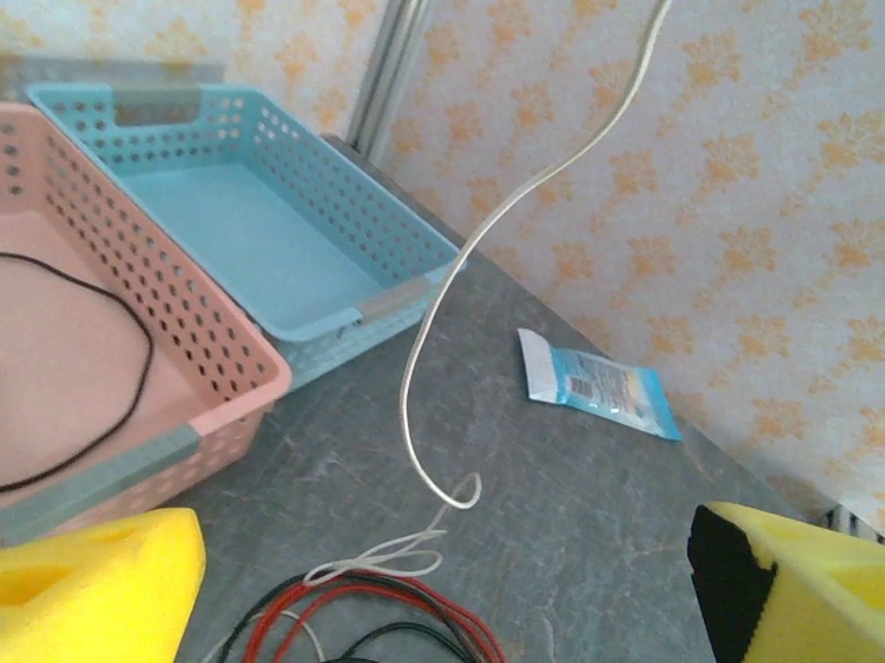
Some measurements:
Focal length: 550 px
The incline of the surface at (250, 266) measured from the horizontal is 1°.
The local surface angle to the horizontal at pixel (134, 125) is 80°.
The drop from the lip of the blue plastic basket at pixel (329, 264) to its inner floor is 81 mm.
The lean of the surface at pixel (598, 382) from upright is 82°.
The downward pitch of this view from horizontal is 37°.
